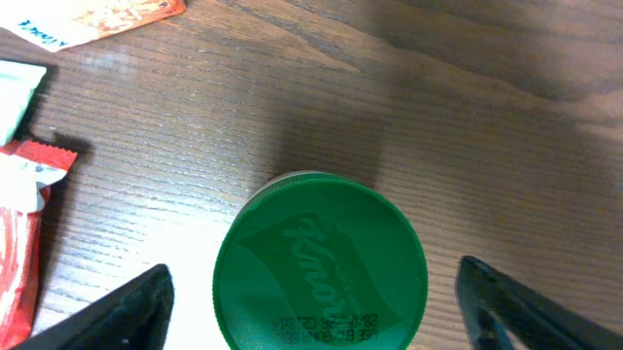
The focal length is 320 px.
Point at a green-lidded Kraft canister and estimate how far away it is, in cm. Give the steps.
Location: (321, 285)
Opposite edges: (217, 260), (424, 260)
Apparent size = 424 - 217 = 207 px
Actual size ~ 6.1 cm
Depth = focal length * actual size / apparent size = 320 * 6.1 / 207 = 9.4 cm
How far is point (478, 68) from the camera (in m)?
0.186
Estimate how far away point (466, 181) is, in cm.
18.7
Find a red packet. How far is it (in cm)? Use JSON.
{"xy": [35, 163], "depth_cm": 14.8}
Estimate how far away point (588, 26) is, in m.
0.192
